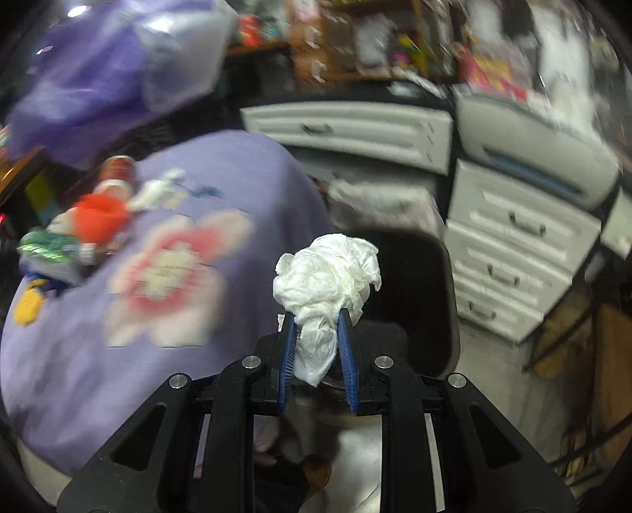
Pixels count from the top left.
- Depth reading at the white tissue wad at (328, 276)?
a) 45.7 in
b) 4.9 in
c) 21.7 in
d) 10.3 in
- b) 4.9 in
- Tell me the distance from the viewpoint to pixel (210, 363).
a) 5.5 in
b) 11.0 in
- a) 5.5 in
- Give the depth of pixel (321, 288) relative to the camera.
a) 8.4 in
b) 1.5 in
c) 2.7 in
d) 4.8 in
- d) 4.8 in
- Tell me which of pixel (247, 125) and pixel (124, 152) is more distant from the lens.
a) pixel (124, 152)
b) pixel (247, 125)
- a) pixel (124, 152)
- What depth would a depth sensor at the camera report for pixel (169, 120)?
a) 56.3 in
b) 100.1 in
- a) 56.3 in
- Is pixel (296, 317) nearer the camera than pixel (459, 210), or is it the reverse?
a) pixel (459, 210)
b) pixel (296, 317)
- b) pixel (296, 317)
